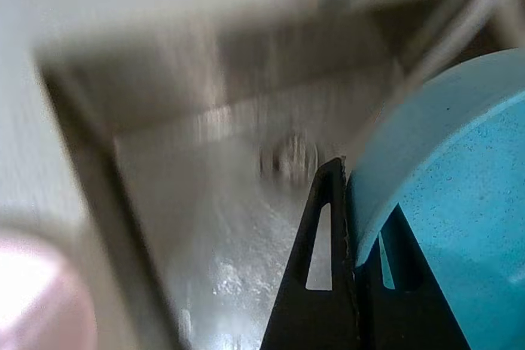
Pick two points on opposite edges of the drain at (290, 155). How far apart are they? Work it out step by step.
Physical size ≈ 7.9 cm
Edges: (283, 180), (297, 131)
Size in pixels = sqrt((297 - 283)^2 + (180 - 131)^2) = 51 px
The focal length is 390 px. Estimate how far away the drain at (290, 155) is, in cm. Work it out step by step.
Depth = focal length * physical size / size in pixels = 390 * 7.9 / 51 = 60.4 cm
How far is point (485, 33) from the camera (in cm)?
48.4
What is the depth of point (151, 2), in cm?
34.6
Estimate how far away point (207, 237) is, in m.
0.510
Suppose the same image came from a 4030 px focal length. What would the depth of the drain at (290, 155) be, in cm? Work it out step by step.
Depth = focal length * physical size / size in pixels = 4030 * 7.9 / 51 = 624.3 cm
